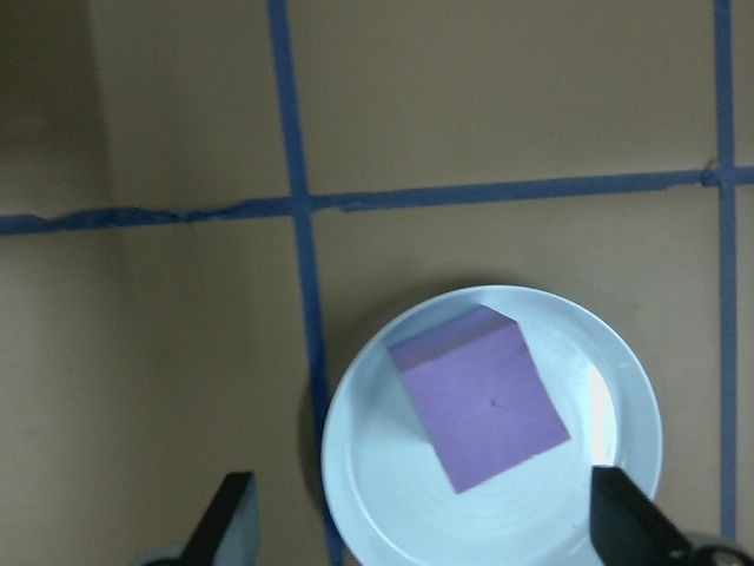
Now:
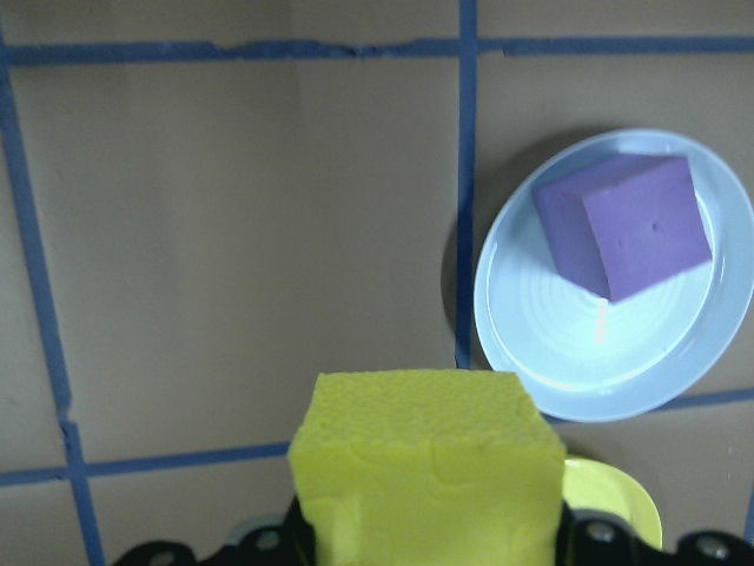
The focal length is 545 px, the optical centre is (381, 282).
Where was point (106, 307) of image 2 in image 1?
out of view
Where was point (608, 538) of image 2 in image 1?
on the gripper
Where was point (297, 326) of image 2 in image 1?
out of view
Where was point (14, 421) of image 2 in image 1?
out of view
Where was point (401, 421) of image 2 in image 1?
out of view
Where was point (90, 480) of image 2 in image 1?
out of view
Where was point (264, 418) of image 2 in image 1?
out of view
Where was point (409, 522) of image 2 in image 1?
out of view
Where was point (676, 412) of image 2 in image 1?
out of view
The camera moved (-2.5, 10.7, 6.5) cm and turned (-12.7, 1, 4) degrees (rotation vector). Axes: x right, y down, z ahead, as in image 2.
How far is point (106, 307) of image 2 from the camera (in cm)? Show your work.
Same point in image 1: out of view, so can't triangulate
Depth by eye ≈ 31.8 cm
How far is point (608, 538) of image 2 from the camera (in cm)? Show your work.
Same point in image 1: it moves with the camera, so can't triangulate
Depth by eye ≈ 10.8 cm
